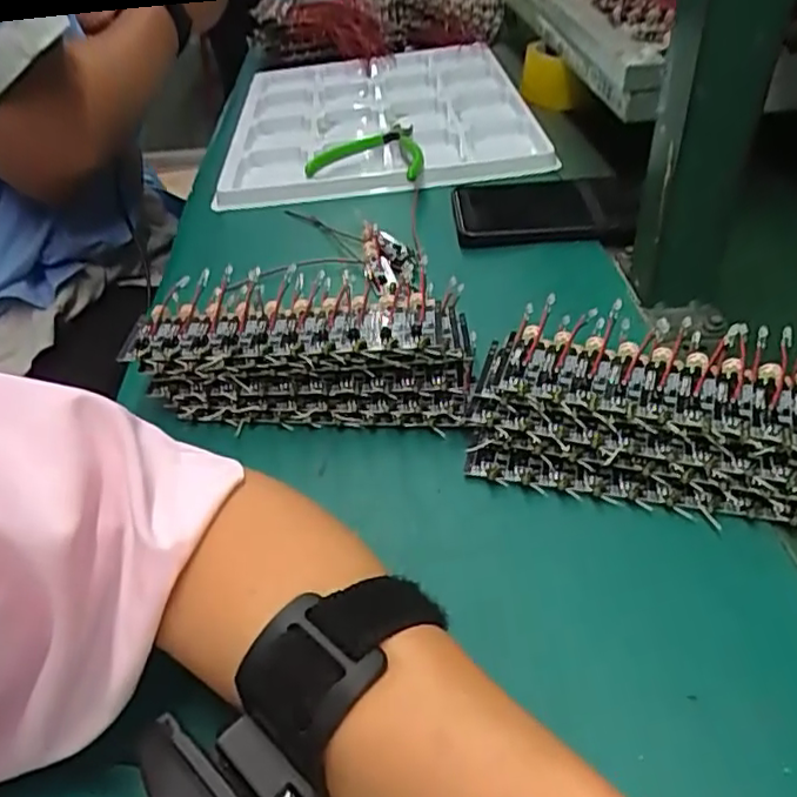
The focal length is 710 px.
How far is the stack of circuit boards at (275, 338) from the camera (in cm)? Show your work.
Opposite edges: (122, 349), (473, 349)
Real size ≈ 19.0 cm
Size in the image = 473 - 122 = 351 px
Depth = focal length * real size / size in the image = 710 * 19.0 / 351 = 38.4 cm
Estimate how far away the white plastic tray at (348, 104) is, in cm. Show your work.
Opposite edges: (211, 201), (558, 160)
Real size ≈ 35.9 cm
Size in the image = sqrt((558 - 211)^2 + (201 - 160)^2) = 349 px
Depth = focal length * real size / size in the image = 710 * 35.9 / 349 = 73.0 cm
